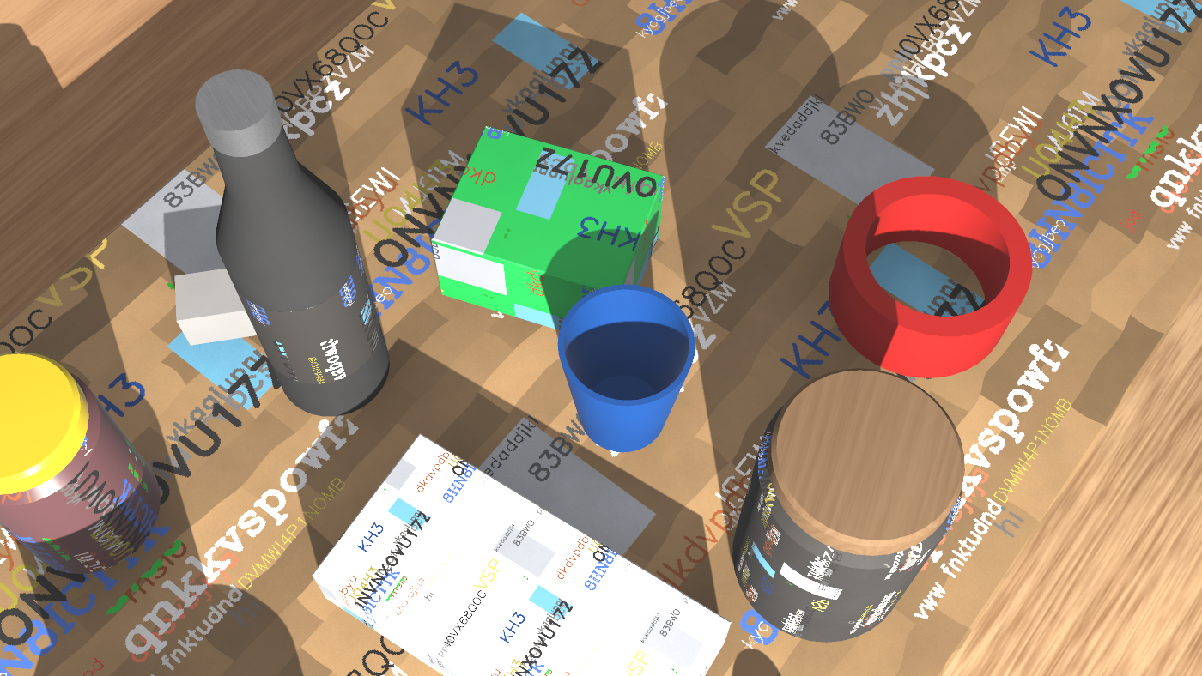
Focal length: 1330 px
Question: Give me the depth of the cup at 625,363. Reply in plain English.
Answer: Depth: 0.706 m.

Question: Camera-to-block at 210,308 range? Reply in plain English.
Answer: Roughly 0.705 m from the viewpoint.

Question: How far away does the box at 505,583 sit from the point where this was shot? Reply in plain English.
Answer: The depth is 0.624 m.

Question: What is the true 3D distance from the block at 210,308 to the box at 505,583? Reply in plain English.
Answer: About 0.224 m apart.

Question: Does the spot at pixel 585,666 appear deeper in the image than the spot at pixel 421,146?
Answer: Nope

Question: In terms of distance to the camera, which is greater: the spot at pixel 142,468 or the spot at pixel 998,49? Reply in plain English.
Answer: Farther: the spot at pixel 998,49

